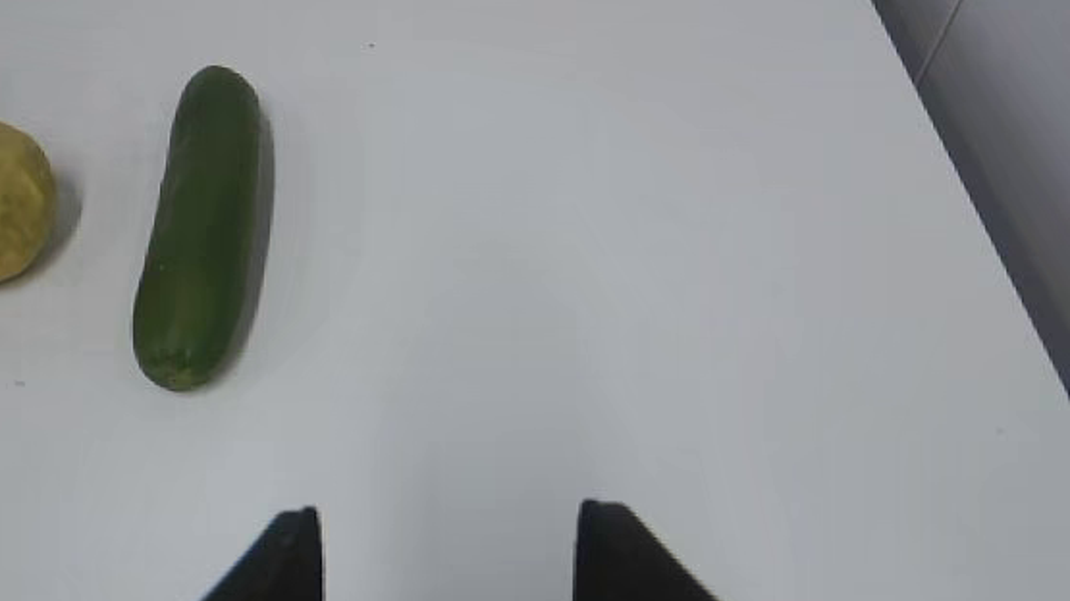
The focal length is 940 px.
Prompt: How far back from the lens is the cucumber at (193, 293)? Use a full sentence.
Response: The cucumber at (193, 293) appears at a camera distance of 14.9 in.

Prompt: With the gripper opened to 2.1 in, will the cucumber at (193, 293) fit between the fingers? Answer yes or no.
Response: yes

